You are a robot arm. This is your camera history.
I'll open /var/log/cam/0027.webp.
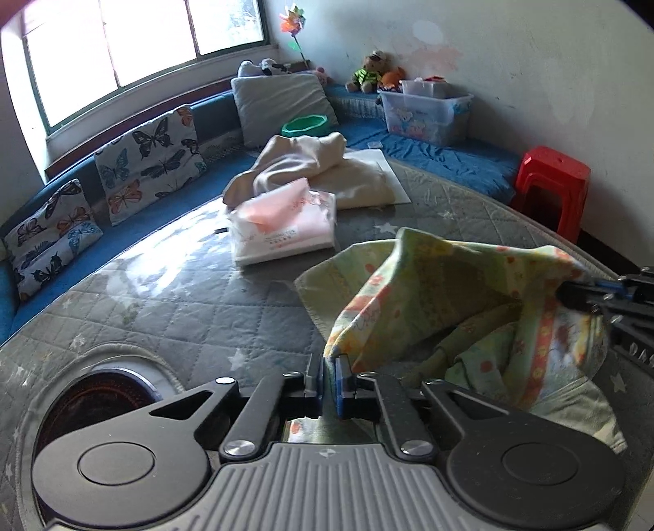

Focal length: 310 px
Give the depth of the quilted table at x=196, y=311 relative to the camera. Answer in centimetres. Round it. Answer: 31cm
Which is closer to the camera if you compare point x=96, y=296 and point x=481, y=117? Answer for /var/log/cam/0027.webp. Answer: point x=96, y=296
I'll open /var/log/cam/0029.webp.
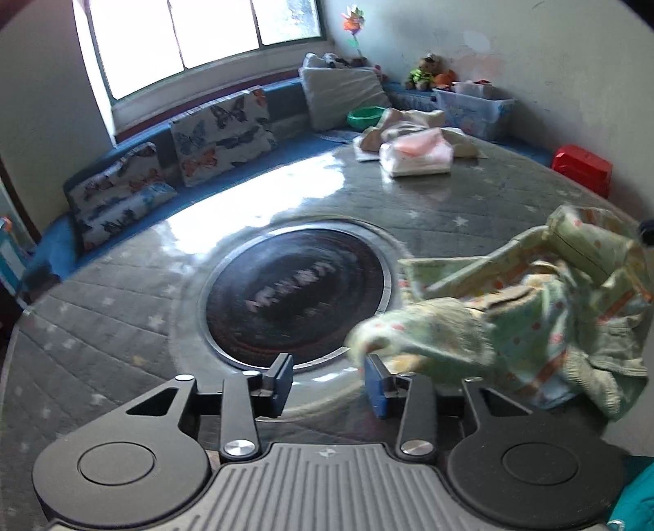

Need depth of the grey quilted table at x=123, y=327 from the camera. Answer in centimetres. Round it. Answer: 35cm
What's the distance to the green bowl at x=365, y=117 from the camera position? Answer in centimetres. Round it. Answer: 170cm
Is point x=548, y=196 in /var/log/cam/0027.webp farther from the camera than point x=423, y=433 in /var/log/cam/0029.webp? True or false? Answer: true
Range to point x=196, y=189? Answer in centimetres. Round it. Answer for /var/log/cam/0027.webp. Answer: 137cm
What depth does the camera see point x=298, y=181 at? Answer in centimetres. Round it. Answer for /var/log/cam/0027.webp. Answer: 31cm
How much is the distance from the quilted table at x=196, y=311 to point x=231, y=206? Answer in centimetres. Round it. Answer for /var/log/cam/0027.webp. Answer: 21cm
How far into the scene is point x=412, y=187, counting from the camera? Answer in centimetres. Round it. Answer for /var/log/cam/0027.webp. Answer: 44cm
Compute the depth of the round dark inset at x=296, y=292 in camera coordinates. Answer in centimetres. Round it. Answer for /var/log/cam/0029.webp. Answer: 35cm
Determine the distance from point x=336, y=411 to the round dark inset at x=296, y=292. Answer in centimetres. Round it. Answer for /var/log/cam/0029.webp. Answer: 15cm
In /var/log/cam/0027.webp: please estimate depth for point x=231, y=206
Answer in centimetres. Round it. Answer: 45cm
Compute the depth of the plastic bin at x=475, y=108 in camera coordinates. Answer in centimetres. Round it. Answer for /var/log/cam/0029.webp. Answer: 132cm
